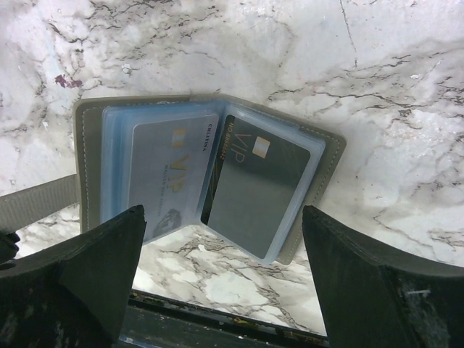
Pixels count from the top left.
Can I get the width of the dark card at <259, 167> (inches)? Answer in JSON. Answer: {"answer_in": 2.1}
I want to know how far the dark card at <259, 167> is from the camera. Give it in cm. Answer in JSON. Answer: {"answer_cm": 16.9}
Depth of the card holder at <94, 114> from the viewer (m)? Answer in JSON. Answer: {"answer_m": 0.127}
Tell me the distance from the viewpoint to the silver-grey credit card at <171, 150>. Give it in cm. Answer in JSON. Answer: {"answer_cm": 15.6}
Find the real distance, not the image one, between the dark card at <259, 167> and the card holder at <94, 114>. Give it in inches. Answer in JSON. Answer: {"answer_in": 3.6}
